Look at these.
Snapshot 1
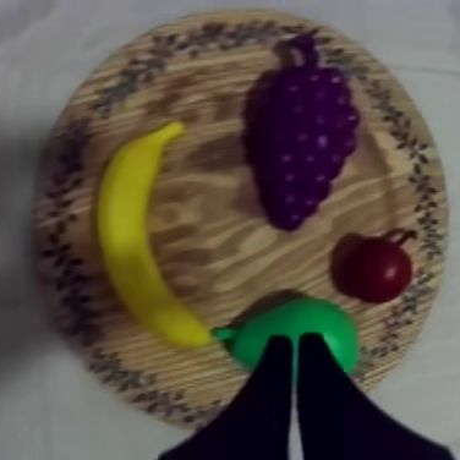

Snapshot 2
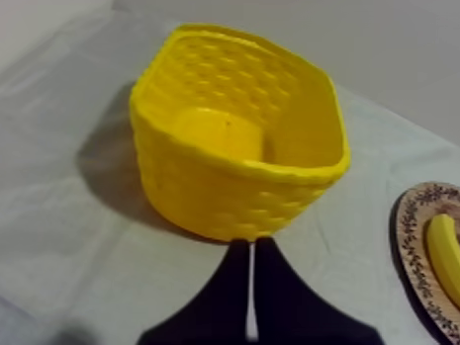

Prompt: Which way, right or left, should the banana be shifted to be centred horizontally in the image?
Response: left

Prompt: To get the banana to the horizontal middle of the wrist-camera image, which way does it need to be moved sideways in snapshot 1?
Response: right

